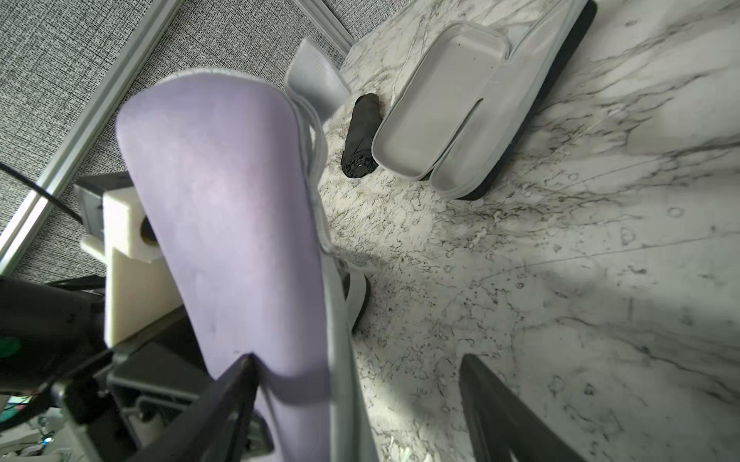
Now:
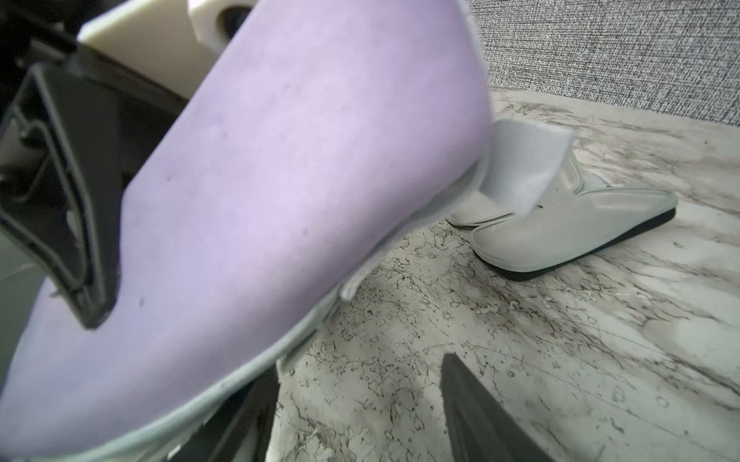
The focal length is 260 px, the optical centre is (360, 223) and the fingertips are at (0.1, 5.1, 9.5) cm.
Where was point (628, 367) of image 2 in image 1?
[627, 200]
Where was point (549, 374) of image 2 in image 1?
[554, 262]
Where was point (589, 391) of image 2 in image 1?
[597, 252]
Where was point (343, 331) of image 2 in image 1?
[378, 340]
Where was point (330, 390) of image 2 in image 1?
[389, 398]
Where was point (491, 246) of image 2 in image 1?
[456, 175]
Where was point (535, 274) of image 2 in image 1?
[499, 171]
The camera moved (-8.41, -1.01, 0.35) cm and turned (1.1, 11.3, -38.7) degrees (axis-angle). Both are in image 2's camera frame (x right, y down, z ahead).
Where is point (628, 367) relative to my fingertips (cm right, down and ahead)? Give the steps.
Match in image 1: (627, 200)
Lens distortion: small
Without the rotation = (627, 200) rotated by (-1.1, -11.3, 38.7) degrees = (505, 340)
Disparity in x = 505 - 628 = -123 px
Pixels from centre = 505 - 360 = 145 px
Depth = (focal length × move right - pixels from centre × move ahead) / disparity = (260 × (-8.41) - 145 × 0.35) / (-123) = (-2186.6 - 50.75) / (-123) = -2237.35 / (-123) = 18.2 cm
Right of the camera ≈ 18.9 cm
Down from the camera ≈ 9.5 cm
From the fingertips = (right, down, depth) - fingertips = (18.9, 9.5, 18.2) - (0.1, 5.1, 9.5) = (18.8, 4.4, 8.7) cm
Between the fingers? no
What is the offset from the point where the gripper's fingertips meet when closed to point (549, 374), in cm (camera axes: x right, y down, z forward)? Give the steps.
Match in image 1: (554, 262)
Lens distortion: small
Without the rotation = (554, 262) rotated by (-1.1, -11.3, 38.7) degrees = (428, 350)
Disparity in x = 428 - 549 = -121 px
Pixels from centre = 428 - 360 = 68 px
Depth = (focal length × move right - pixels from centre × move ahead) / disparity = (260 × (-8.41) - 68 × 0.35) / (-121) = (-2186.6 - 23.8) / (-121) = -2210.4 / (-121) = 18.3 cm
Right of the camera ≈ 13.4 cm
Down from the camera ≈ 10.0 cm
From the fingertips = (right, down, depth) - fingertips = (13.4, 10.0, 18.3) - (0.1, 5.1, 9.5) = (13.3, 4.9, 8.8) cm
Between the fingers? no
